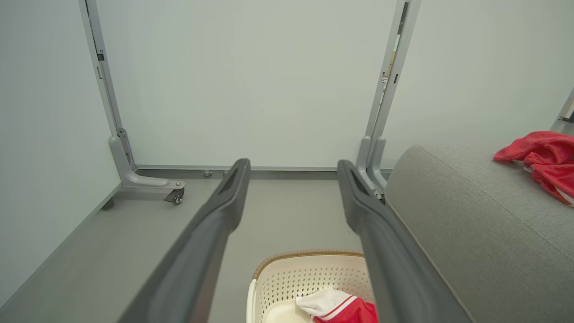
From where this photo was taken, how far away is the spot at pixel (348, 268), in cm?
Roughly 51.5 cm.
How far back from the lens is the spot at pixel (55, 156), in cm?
Roughly 49.8 cm.
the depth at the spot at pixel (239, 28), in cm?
Its depth is about 70.3 cm.
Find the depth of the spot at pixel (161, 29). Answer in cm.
67.5 cm, roughly.
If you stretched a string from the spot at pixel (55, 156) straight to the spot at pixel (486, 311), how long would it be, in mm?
roughly 982 mm
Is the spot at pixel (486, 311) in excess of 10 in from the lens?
Yep
